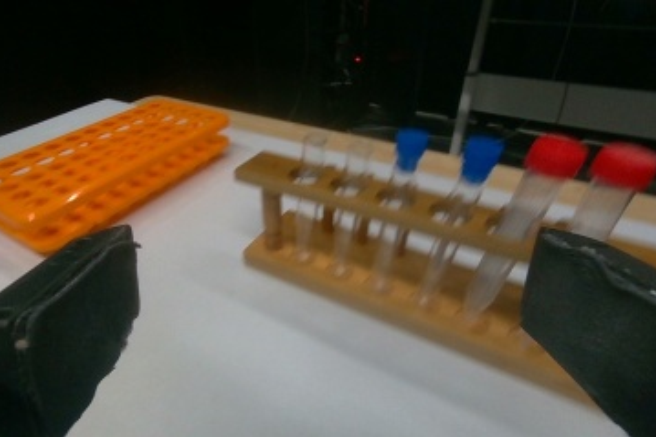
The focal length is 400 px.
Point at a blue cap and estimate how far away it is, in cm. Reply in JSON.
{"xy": [483, 149], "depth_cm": 18.7}
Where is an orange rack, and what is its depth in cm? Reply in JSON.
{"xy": [55, 191], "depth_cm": 32.6}
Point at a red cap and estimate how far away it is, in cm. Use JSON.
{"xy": [625, 163], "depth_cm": 16.1}
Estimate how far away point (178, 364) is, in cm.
24.1
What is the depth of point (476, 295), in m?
0.234
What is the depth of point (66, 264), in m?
0.069
